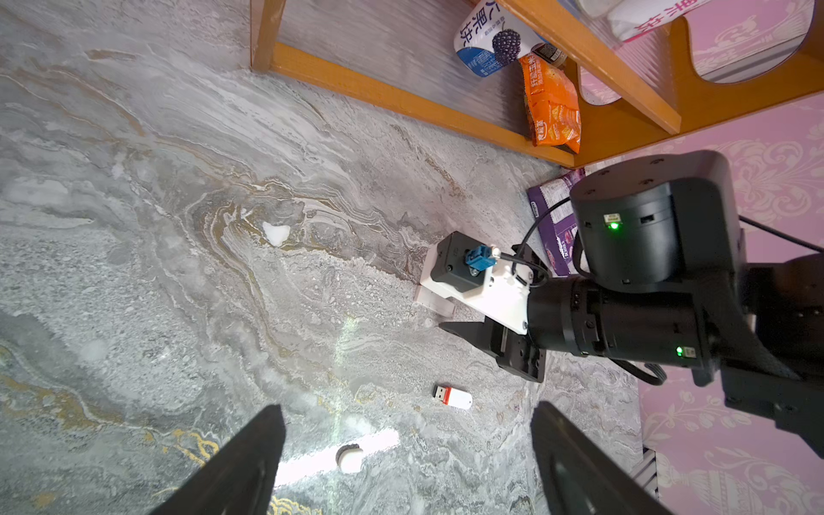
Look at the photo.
Input: What's the lateral misalignment of the usb drive at [450, 395] relative to the jaws? Use inches. Use a full sentence.
Output: To line the gripper up with the usb drive at [450, 395], it needs to move 1.8 in right.
Input: if the hand moves 10 in straight ahead, does it still fall short of the usb drive at [450, 395]
Output: No.
